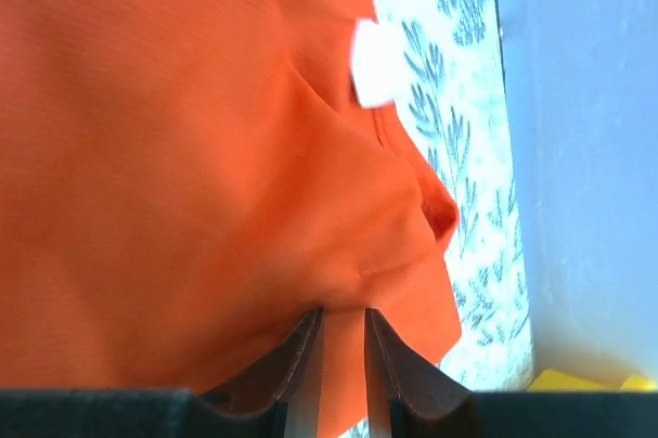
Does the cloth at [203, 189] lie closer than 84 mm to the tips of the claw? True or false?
true
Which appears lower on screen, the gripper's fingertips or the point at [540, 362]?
the point at [540, 362]
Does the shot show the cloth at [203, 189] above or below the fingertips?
above
